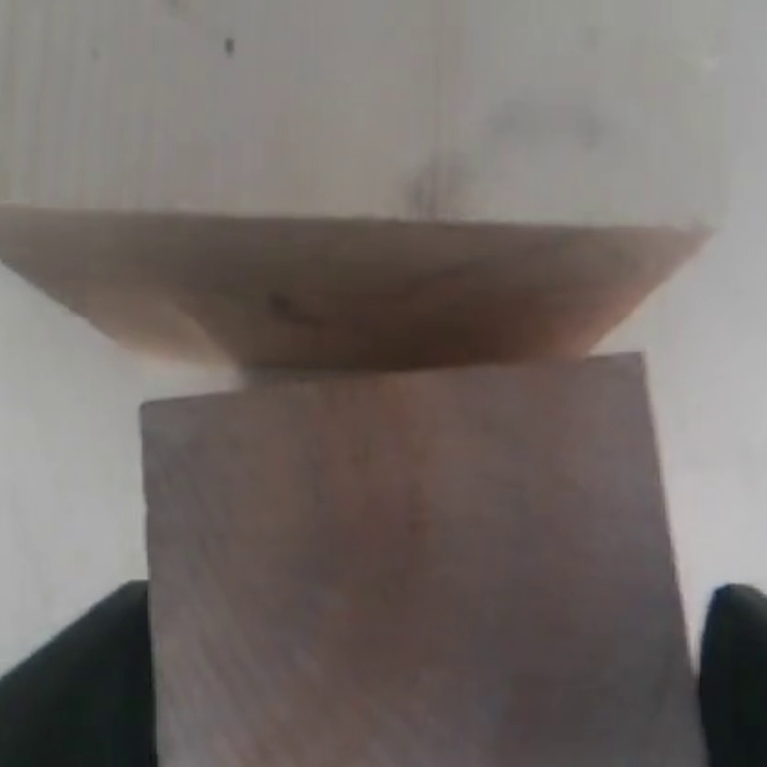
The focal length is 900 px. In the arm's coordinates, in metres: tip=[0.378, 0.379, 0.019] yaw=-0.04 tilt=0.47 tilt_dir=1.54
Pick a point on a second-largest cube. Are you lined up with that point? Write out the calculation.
Second-largest cube: at (412, 618)
Where the gripper would land: (432, 635)
Gap right in the image ≈ -0.002 m
Gap up in the image ≈ 0.005 m
Image right, in the arm's axes = (cos(yaw), sin(yaw)) = (cos(-0.04), sin(-0.04)) = (0.999, -0.040)
Image up, in the arm's axes = (-sin(yaw), cos(yaw)) = (0.040, 0.999)
Move = gap right × image right + gap up × image up = -0.002 × (0.999, -0.040) + 0.005 × (0.040, 0.999) = (-0.002, 0.005) m
New position = tip + move = (0.378, 0.379) + (-0.002, 0.005) = (0.376, 0.384) m
Distance to move = √((-0.002)² + 0.005²) = 0.005 m
Lined up (within 0.02 m)? 0.005 < 0.02, so yes
